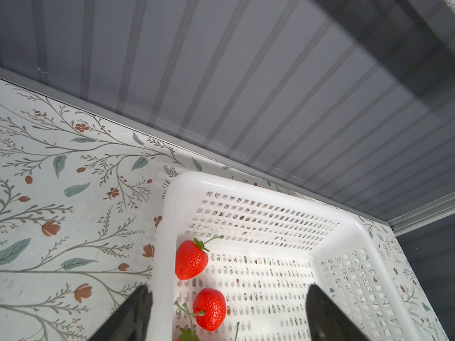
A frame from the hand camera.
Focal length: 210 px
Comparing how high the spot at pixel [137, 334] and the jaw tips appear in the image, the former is lower.
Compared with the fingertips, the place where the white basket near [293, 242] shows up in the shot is higher.
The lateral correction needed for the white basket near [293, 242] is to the right.
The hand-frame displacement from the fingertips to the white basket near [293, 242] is 0.11m right, 0.17m down and 0.21m forward.
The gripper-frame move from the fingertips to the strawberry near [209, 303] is 0.02m left, 0.13m down and 0.09m forward.
